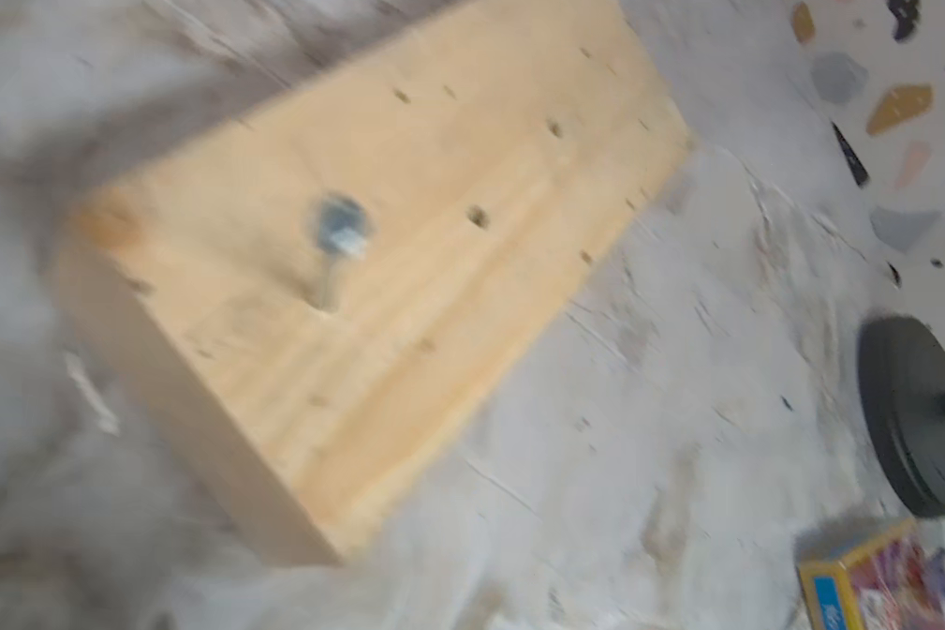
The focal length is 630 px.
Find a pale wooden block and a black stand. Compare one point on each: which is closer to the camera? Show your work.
Pale wooden block: pixel (508, 118), depth ≈ 17.3 cm
Black stand: pixel (920, 412), depth ≈ 35.3 cm
Comparison: 17.3 < 35.3
Answer: pale wooden block
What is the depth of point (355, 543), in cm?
11.8
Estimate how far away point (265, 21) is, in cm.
18.5
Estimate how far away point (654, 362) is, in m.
0.253
